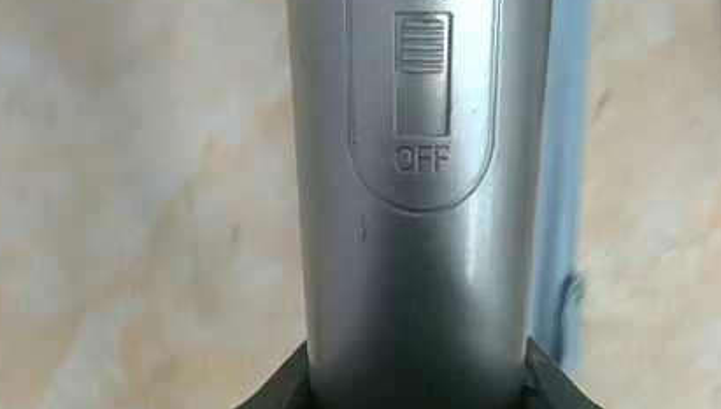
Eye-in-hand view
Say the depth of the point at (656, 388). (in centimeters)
about 25.0 cm

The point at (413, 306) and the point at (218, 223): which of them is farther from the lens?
the point at (218, 223)

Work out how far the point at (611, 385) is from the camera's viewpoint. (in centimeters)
about 24.6 cm

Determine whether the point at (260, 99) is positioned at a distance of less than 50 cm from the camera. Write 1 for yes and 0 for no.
1

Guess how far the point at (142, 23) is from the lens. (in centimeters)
about 21.3 cm

